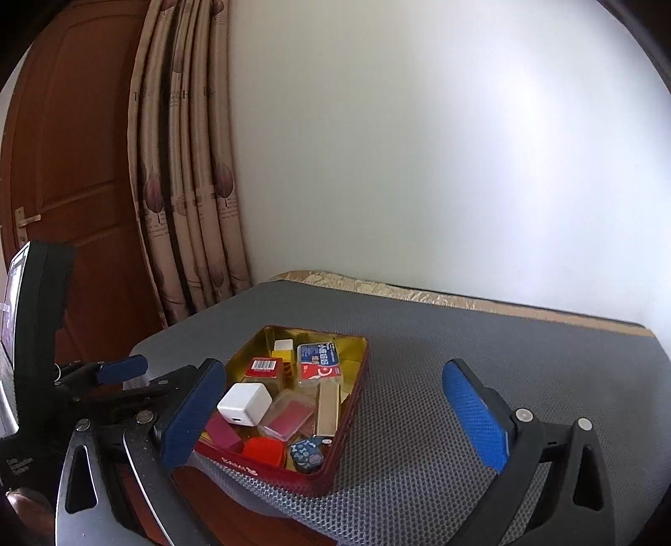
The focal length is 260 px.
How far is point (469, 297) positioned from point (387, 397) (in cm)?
35.6

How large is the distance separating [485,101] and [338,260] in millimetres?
584

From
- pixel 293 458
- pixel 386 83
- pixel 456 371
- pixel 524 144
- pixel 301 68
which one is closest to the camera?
pixel 456 371

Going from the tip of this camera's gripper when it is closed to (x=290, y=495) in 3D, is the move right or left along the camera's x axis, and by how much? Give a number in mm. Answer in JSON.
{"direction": "left", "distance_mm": 43}

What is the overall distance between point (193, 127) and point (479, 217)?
0.952m

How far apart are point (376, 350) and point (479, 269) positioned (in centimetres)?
30.7

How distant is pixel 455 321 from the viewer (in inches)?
20.20

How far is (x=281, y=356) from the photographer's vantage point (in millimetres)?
370

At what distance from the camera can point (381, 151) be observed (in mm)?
550

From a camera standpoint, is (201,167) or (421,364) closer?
(421,364)

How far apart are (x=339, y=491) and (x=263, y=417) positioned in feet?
0.405

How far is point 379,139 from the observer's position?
0.539 meters

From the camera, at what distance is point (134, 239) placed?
0.703 meters

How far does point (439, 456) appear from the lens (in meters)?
0.233

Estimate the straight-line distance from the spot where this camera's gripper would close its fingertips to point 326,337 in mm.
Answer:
276

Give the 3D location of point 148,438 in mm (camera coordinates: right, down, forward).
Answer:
(-55, 46, 52)

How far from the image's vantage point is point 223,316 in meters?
0.591

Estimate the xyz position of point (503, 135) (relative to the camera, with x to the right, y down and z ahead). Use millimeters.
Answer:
(358, -313, 374)

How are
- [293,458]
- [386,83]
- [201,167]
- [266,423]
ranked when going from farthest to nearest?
[201,167]
[386,83]
[266,423]
[293,458]

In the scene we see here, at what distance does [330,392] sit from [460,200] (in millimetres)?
468

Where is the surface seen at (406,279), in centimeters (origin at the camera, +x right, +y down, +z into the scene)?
(19.3, -1.5, 63.7)

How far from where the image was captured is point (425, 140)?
0.480 meters

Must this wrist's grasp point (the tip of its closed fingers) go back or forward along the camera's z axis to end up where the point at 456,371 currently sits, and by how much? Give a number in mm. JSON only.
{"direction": "back", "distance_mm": 33}

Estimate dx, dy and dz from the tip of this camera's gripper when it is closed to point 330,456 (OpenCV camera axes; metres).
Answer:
(-0.002, 0.127, 0.078)

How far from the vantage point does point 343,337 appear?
39.4 cm

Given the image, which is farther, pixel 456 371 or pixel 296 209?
pixel 296 209
